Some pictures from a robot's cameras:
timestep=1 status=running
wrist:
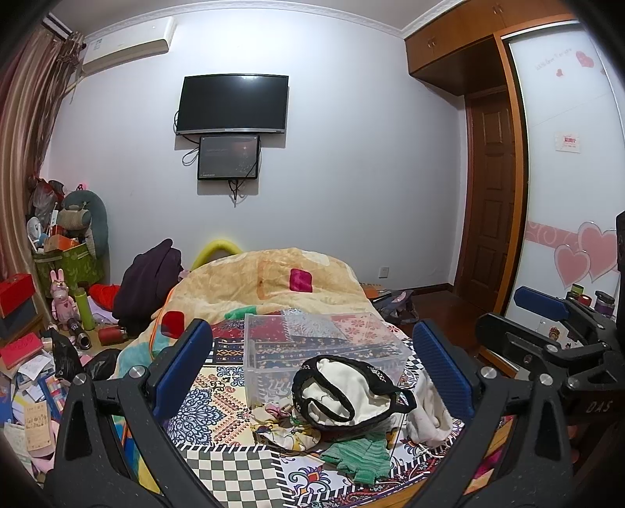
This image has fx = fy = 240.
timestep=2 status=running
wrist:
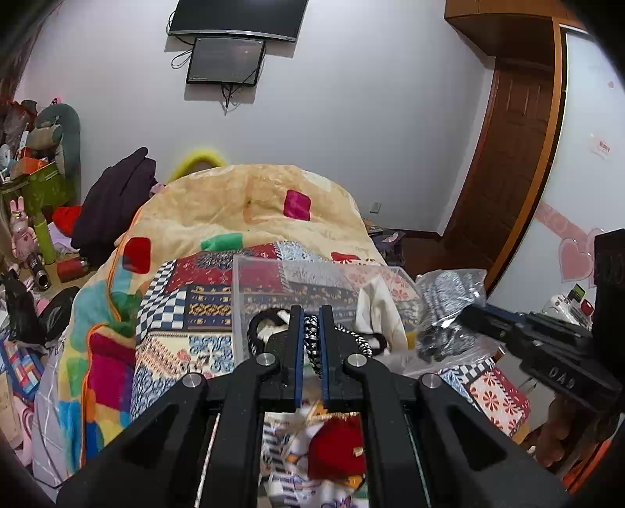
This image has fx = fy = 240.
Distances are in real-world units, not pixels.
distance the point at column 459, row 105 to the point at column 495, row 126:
0.39 meters
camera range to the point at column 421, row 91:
1.36 meters
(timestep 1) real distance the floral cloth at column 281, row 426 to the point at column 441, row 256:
2.31 meters
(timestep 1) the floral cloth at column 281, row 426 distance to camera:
0.25 meters
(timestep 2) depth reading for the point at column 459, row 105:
1.49 meters
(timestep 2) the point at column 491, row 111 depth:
1.43 meters
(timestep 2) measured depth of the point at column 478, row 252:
1.76 meters
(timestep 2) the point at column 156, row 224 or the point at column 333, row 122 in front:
The point at column 156, row 224
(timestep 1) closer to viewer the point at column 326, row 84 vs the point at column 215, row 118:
The point at column 215, row 118
